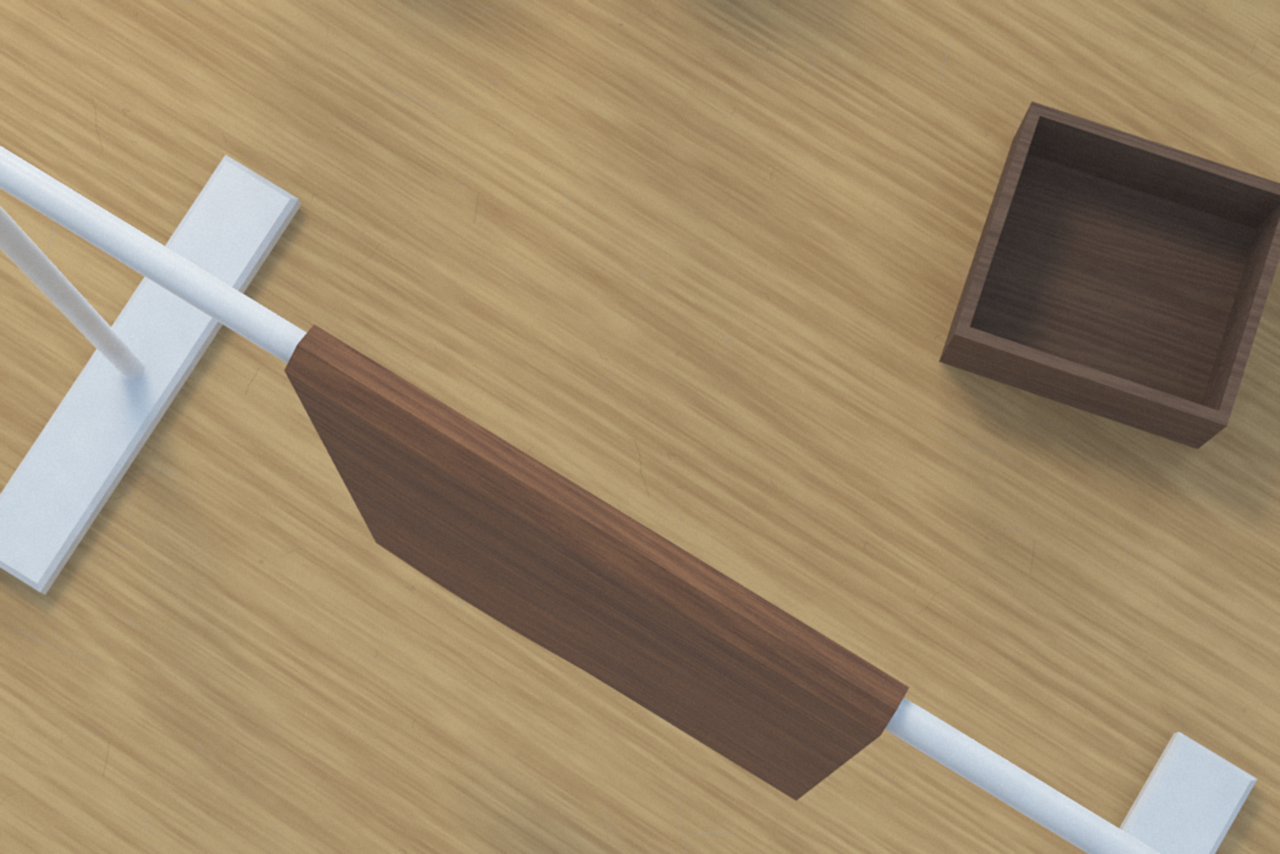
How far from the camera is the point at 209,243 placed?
36.27 inches

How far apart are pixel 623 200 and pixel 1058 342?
6.24 inches

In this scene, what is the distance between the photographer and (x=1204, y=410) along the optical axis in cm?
87.8

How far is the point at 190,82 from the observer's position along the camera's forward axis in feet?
3.10

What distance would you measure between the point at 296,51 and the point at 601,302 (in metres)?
0.14

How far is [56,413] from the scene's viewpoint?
35.89 inches

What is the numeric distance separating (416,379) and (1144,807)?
28.5 centimetres

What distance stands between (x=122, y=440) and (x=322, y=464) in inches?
2.67

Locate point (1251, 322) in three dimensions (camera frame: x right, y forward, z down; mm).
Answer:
(201, 883, -34)

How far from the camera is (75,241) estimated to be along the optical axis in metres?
0.93

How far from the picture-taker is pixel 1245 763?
0.90 m

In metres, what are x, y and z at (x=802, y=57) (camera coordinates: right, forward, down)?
(0.057, 0.946, -0.130)

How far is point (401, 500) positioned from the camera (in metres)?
0.68

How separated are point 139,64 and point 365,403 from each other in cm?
40.5

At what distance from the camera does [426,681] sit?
2.977 feet

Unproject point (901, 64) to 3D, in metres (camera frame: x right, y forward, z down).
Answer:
(0.092, 0.945, -0.128)

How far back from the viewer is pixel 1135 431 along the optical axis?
92.3cm

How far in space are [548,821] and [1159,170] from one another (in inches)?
11.84
